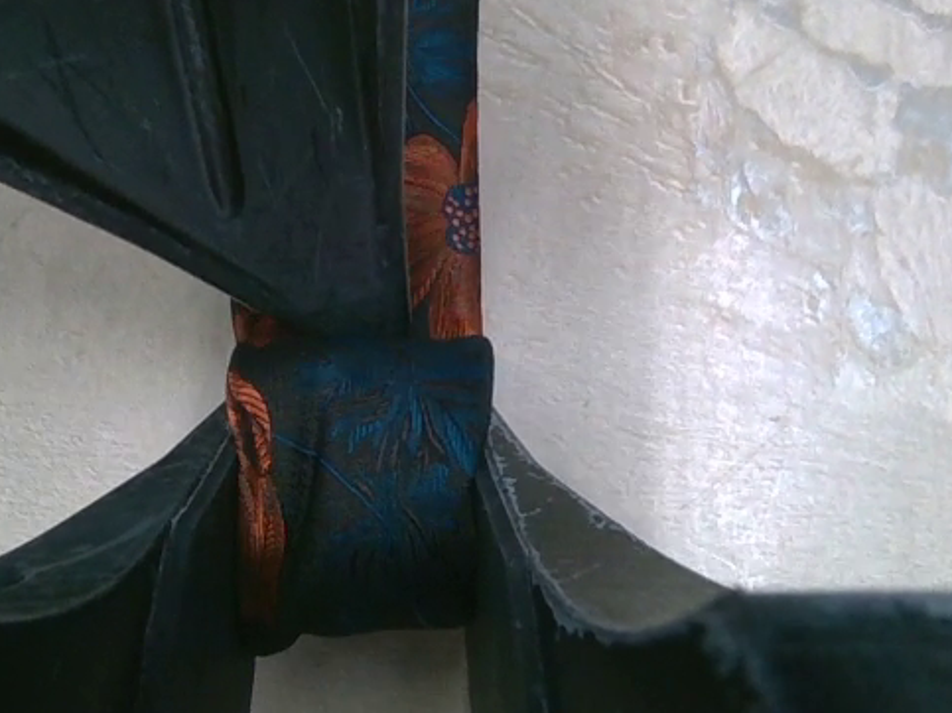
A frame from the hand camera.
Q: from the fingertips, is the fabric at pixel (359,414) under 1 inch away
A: No.
